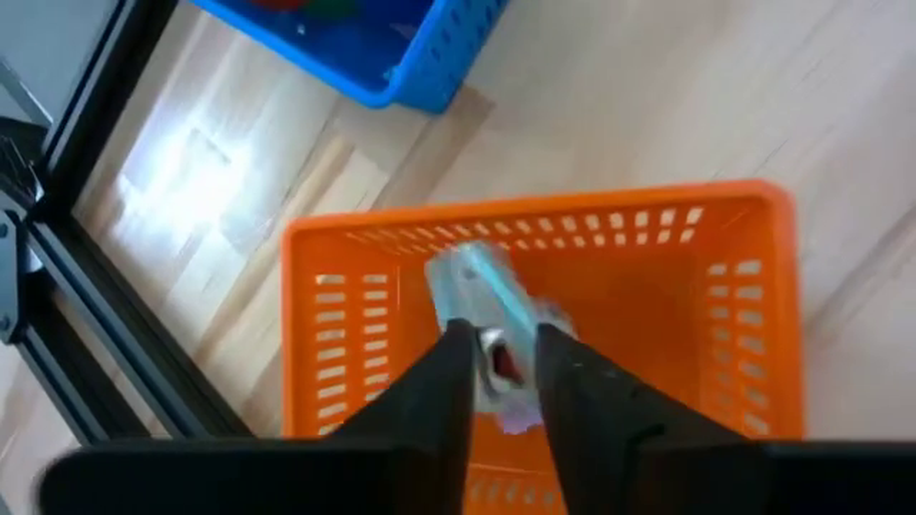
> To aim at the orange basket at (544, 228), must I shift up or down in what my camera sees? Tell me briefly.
Up, in its own frame.
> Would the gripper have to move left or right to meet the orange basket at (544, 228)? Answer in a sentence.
For the orange basket at (544, 228), it's right.
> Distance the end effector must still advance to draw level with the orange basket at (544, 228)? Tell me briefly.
Approx. 1.8 inches.
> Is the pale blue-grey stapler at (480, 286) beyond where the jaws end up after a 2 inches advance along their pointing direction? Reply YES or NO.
NO
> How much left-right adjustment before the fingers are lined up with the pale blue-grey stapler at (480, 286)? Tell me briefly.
Should be 0.2 inches left.
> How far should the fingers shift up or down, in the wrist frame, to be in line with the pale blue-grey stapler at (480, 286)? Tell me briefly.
Around 0.1 inches up, I think.
